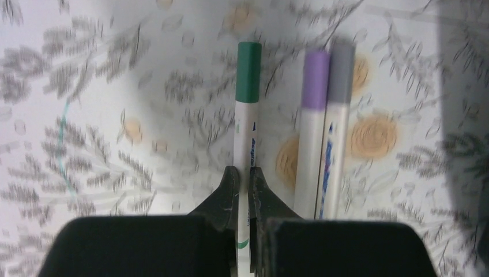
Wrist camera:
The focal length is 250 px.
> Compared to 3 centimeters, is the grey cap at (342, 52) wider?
no
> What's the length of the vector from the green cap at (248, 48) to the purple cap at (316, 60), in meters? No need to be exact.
0.03 meters
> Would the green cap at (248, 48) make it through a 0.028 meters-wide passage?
yes
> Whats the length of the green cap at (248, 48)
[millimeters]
30 millimeters
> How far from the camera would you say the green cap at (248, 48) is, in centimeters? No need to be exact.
12 centimeters
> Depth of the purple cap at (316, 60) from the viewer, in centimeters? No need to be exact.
13 centimeters
